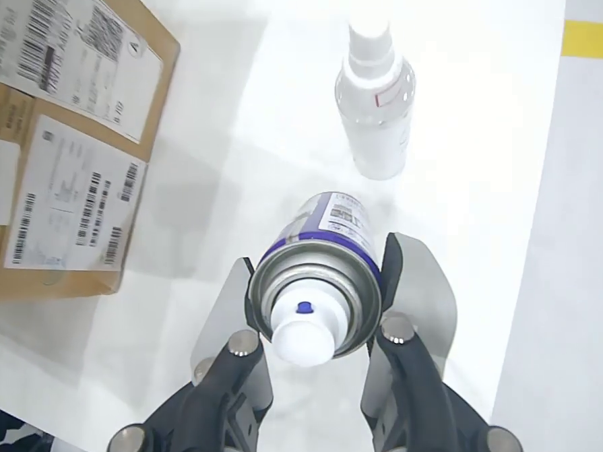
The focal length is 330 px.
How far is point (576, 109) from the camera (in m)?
0.793
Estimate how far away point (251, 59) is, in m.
0.276
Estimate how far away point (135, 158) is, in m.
0.280
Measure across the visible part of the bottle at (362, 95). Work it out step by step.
Real size ≈ 3.8 cm
Edges: (335, 92), (412, 103)
Apparent size = √((412 - 335)² + (103 - 92)²) = 78 px
